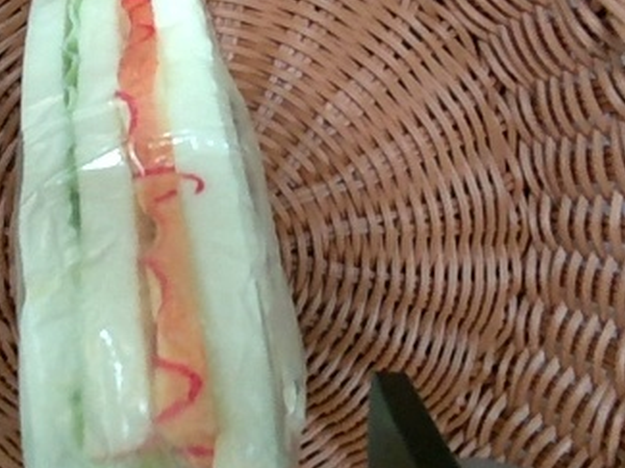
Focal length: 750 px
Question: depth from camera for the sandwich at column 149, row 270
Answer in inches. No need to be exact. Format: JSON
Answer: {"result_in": 6}

